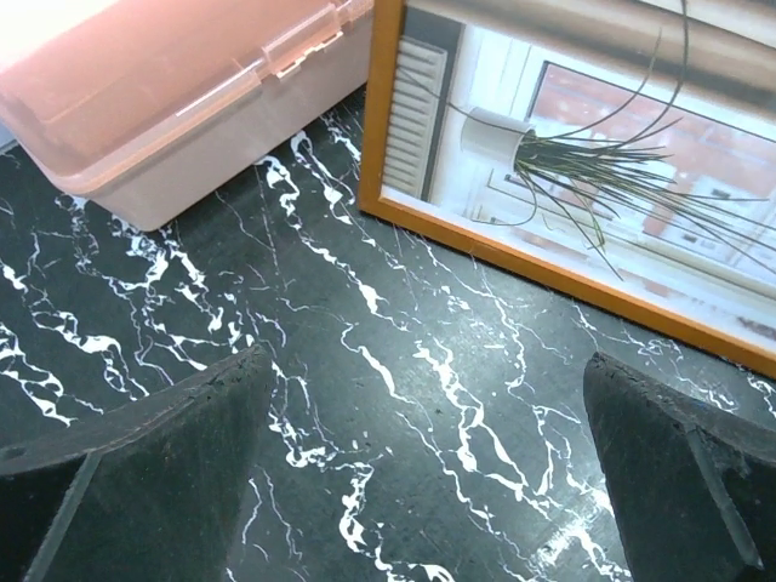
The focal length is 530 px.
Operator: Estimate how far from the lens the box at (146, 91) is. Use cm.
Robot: approximately 36.1 cm
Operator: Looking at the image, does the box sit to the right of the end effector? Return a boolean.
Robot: false
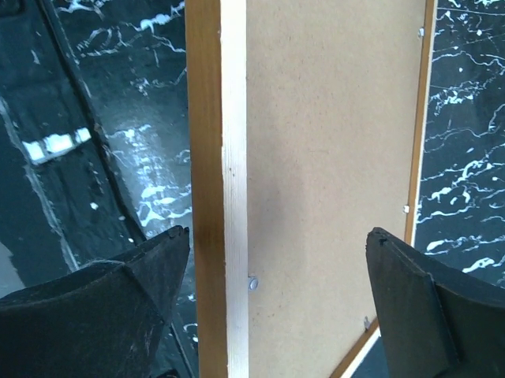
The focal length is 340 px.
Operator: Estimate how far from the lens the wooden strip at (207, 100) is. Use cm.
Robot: approximately 12.7 cm
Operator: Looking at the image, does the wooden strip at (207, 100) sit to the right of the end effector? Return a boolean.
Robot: false
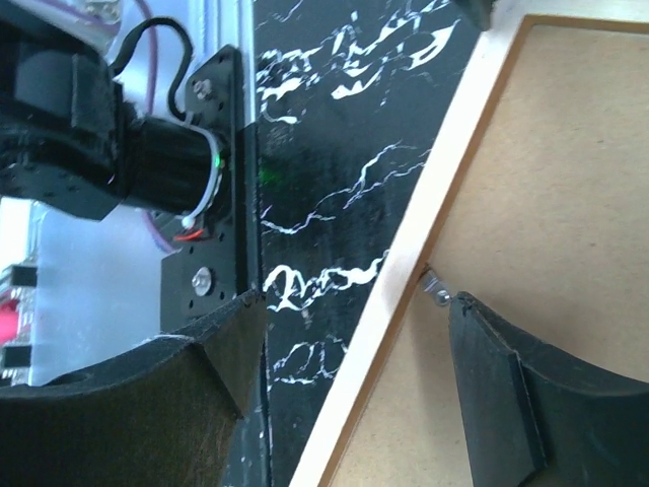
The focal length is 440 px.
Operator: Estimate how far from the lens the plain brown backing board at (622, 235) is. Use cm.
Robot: approximately 13.9 cm
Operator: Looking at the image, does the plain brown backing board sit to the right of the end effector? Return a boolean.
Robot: true
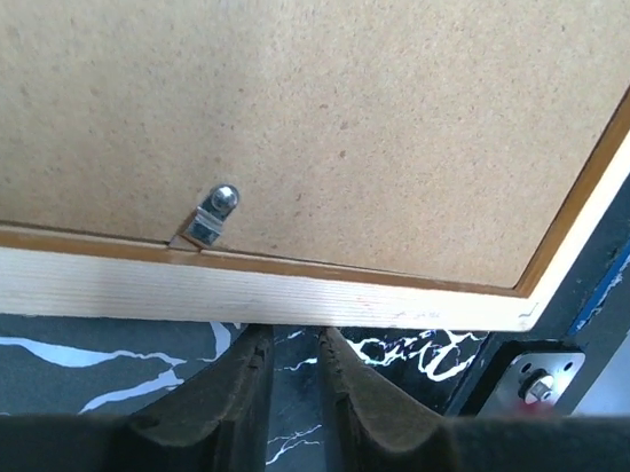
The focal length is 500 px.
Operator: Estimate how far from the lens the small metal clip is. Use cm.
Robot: approximately 11.9 cm
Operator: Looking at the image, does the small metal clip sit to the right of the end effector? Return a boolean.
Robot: false
